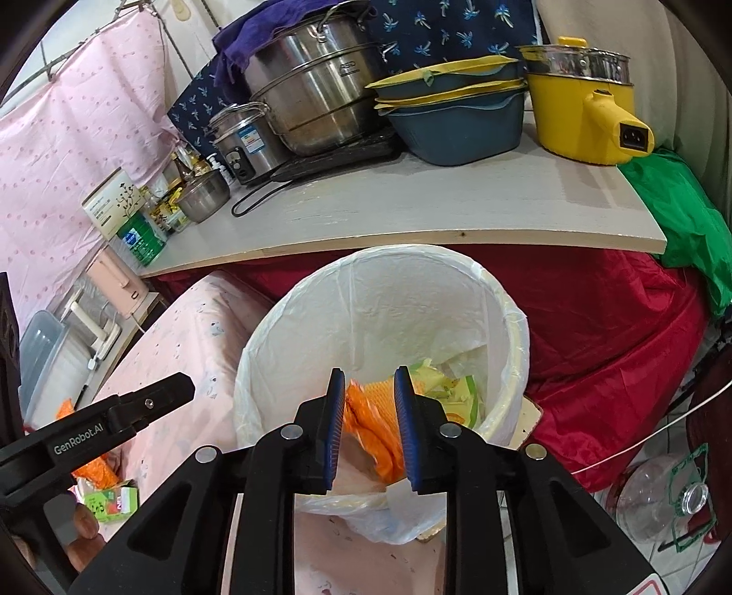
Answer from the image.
Q1. How far from the camera would you say the surface at column 406, row 222 is?
A1. The depth of the surface at column 406, row 222 is 11.4 in.

Q2. What is the direct line distance between the surface at column 544, row 136 and the surface at column 539, row 108?
A2. The surface at column 544, row 136 and the surface at column 539, row 108 sit about 1.7 in from each other.

Q3. Do you think the surface at column 137, row 288 or the surface at column 472, row 309 is closer to the camera?
A3. The nearer to the camera, of the surface at column 137, row 288 and the surface at column 472, row 309, is the surface at column 472, row 309.

Q4. The surface at column 539, row 108 — depth?
A4. The surface at column 539, row 108 is at a depth of 10.3 in.

Q5. the surface at column 343, row 127 further than 7.1 in from cam
A5. yes

